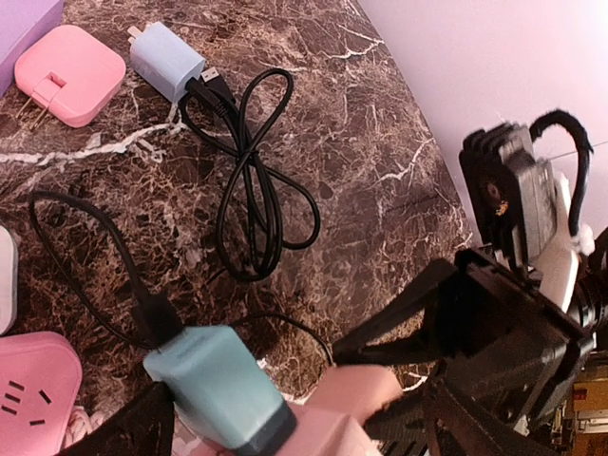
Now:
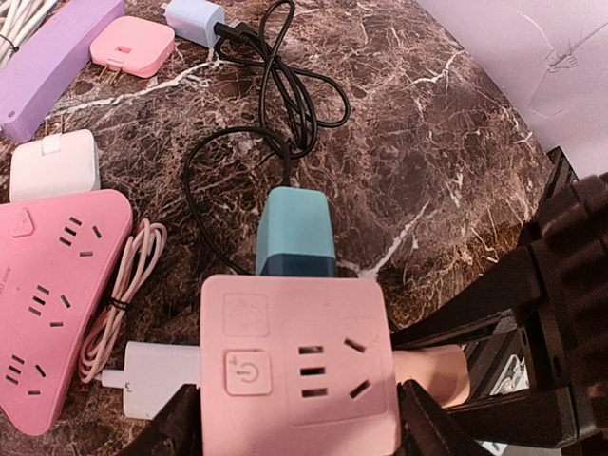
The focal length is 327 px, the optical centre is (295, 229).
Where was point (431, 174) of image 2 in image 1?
[376, 292]
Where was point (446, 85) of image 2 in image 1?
[409, 183]
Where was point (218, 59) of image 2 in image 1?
[179, 121]
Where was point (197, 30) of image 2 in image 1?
[166, 85]
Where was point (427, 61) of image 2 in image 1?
[397, 151]
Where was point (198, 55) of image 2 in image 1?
[157, 110]
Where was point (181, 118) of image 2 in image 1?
[123, 206]
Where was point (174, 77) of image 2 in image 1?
[122, 139]
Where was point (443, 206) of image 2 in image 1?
hidden
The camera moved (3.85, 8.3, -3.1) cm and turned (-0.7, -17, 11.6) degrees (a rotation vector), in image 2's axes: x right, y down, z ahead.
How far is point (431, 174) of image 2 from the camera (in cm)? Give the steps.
Same point in image 1: (376, 292)
Lens distortion: too large to triangulate
Estimated depth ≈ 29.1 cm
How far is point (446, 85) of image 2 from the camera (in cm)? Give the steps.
Same point in image 1: (409, 183)
Lens distortion: too large to triangulate
Estimated depth ≈ 35.4 cm
